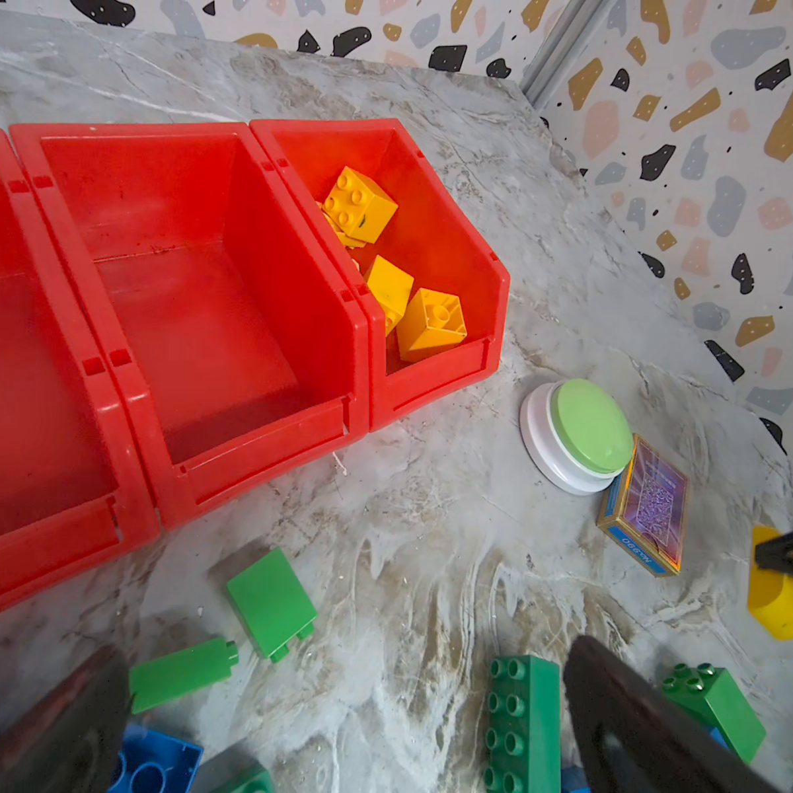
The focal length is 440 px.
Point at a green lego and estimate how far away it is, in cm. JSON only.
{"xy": [267, 593], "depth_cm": 21.8}
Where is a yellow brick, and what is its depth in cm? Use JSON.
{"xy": [359, 205], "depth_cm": 30.9}
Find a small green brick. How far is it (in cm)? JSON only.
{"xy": [703, 689], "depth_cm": 27.2}
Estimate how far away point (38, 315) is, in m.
0.245
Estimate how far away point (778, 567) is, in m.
0.281
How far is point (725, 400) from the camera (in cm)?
47.2
